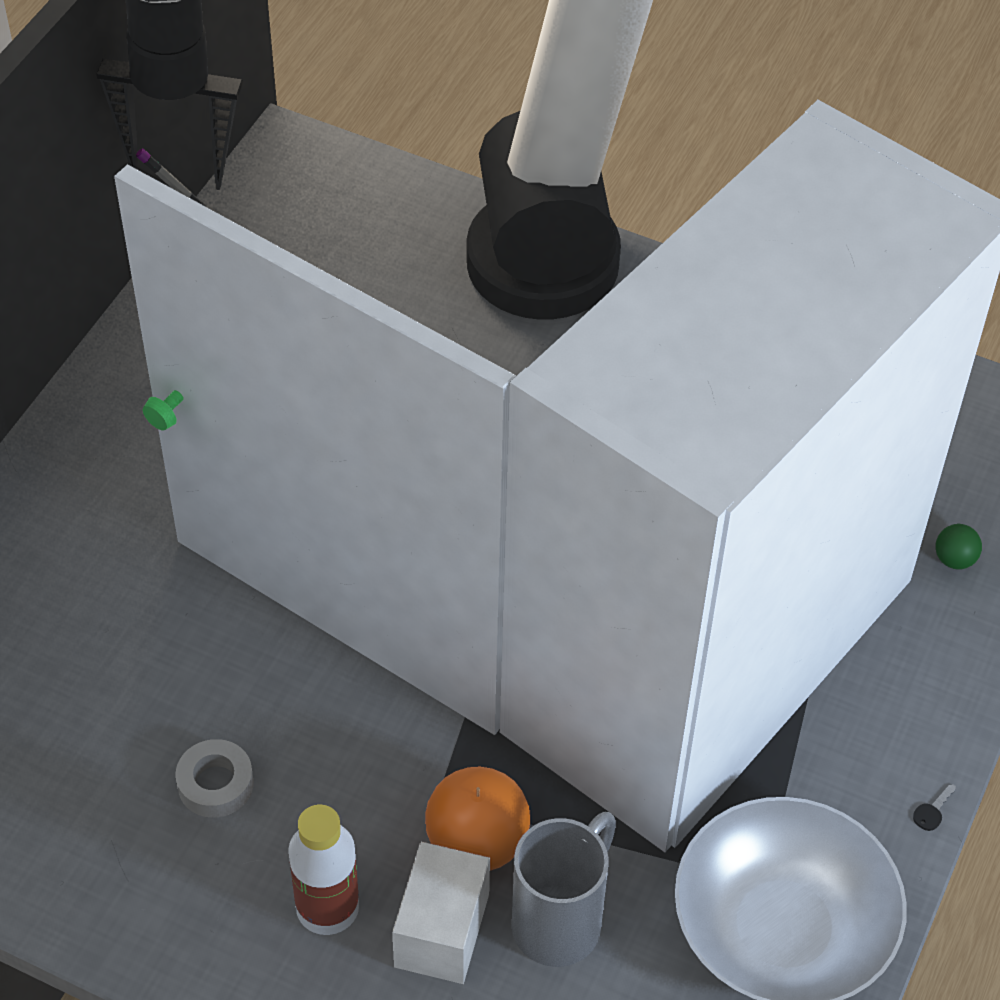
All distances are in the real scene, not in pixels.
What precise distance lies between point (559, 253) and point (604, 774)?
1.700ft

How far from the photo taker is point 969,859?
2700 millimetres

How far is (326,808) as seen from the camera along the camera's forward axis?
1577 mm

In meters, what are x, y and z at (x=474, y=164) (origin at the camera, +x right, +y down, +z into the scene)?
(-0.039, -0.517, 3.404)

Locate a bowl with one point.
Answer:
(790, 901)

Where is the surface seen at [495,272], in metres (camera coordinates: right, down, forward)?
(-0.004, -0.208, 2.019)

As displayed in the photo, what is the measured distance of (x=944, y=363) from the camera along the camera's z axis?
1571 mm

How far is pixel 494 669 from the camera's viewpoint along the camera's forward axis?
1.69 m

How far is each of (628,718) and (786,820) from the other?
0.18 metres

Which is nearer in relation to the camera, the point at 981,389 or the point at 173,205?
the point at 173,205

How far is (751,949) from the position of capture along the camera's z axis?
65.09 inches

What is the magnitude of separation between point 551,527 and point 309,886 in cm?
32.8

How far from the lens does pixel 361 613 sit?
175.6cm

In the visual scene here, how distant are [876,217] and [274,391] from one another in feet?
1.46

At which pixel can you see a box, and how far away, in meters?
(441, 912), 1.606 meters

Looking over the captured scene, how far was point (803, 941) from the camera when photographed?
165.8 centimetres

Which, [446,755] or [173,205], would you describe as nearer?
[173,205]

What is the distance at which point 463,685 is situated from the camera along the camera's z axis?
5.694ft
